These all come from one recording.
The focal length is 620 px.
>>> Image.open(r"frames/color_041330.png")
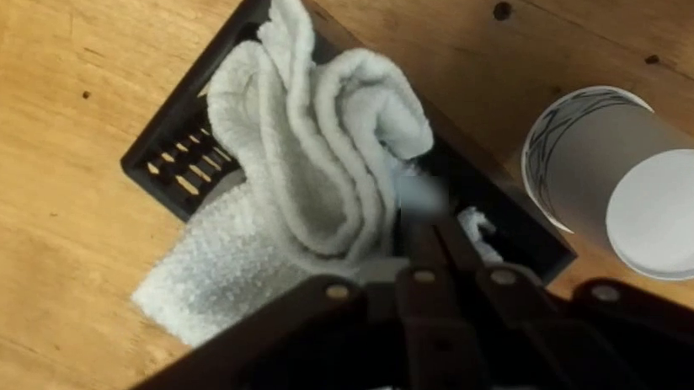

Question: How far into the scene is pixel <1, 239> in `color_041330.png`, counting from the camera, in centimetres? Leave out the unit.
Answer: 35.6

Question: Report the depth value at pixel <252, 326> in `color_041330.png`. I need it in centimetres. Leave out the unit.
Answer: 11.1

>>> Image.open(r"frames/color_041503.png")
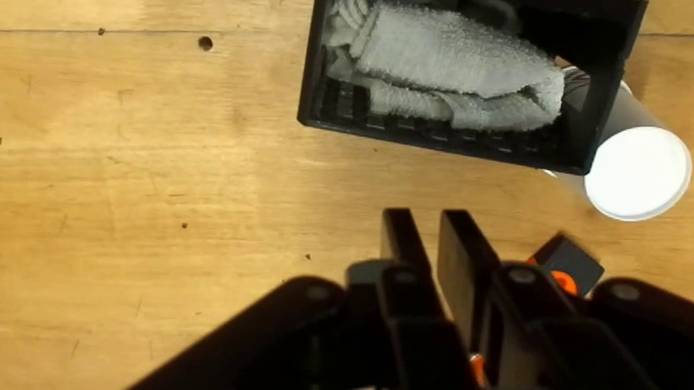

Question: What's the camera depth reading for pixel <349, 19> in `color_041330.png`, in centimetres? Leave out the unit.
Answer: 31.2

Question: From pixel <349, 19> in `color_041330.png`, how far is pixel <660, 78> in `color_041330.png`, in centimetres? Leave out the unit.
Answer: 15.6

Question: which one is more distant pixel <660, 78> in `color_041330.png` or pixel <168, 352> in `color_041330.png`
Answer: pixel <168, 352> in `color_041330.png`

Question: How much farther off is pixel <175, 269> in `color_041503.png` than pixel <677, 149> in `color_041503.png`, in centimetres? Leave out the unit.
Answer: 14.3

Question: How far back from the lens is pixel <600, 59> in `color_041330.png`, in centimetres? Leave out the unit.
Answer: 31.0

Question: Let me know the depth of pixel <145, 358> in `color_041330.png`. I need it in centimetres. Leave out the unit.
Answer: 37.2

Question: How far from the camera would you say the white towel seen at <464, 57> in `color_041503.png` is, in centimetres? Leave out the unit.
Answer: 30.3

